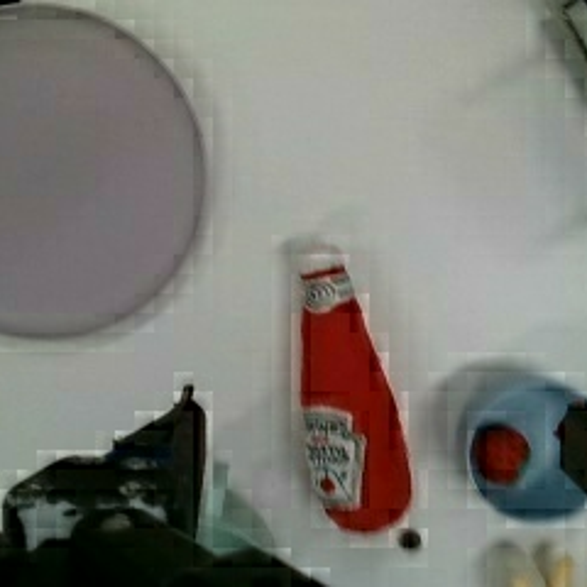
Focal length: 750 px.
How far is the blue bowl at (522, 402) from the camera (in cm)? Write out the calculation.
Actual size ≈ 10.4 cm
Edges: (521, 517), (528, 377)
Apparent size = sqrt((528 - 521)^2 + (517 - 377)^2) = 140 px
Distance = focal length * actual size / apparent size = 750 * 10.4 / 140 = 55.7 cm
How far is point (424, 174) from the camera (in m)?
0.58
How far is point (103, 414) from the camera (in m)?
0.57
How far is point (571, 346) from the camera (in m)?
0.59
